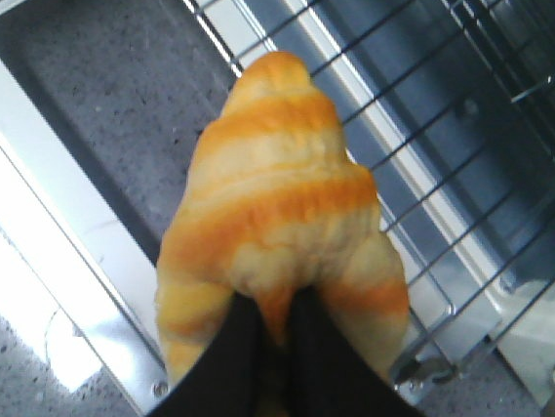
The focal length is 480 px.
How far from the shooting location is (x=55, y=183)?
0.691ft

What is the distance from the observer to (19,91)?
0.209 meters

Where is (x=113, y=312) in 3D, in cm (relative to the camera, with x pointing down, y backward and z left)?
(4.6, -21.4, 7.2)

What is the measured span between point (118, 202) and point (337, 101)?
0.405 feet

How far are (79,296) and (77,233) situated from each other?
0.027 metres

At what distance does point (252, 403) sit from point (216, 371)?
0.011 metres

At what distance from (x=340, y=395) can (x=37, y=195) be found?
18.0 centimetres

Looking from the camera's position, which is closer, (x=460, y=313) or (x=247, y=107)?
(x=247, y=107)

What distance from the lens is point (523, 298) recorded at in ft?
0.775

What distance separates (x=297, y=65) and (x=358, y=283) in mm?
66

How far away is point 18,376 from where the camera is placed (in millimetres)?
231

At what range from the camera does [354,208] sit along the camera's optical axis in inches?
5.04

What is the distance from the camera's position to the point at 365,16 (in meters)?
0.255

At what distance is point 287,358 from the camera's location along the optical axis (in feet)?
0.356

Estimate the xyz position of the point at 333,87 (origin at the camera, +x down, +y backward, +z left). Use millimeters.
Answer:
(-61, -239, -28)

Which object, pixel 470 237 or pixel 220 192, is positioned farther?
pixel 470 237

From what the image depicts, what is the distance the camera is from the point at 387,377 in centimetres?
13.4

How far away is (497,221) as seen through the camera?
26.3 centimetres

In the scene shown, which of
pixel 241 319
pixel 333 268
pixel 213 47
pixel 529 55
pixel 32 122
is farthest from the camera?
pixel 529 55

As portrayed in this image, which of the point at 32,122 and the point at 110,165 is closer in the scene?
the point at 32,122

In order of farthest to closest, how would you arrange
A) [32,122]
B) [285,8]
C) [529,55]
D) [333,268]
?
[529,55]
[285,8]
[32,122]
[333,268]

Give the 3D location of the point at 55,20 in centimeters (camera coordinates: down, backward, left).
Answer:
(-9.4, -23.8, 11.1)
